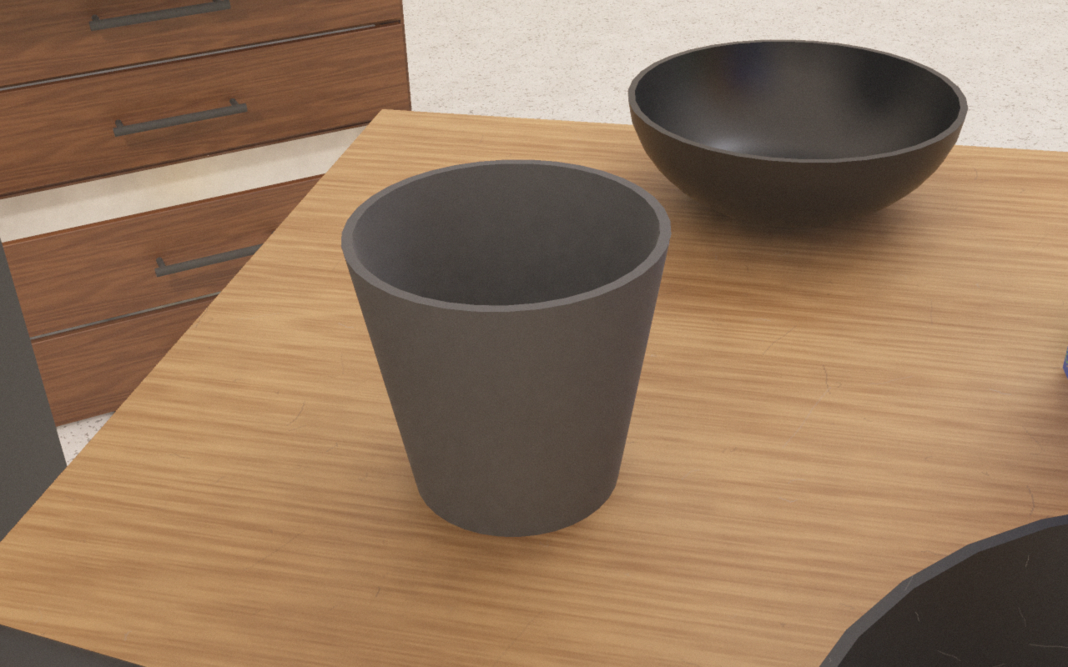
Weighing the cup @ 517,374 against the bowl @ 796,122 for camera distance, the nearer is the cup.
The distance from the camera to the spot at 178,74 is 1508 mm.
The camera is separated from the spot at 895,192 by 473 mm.
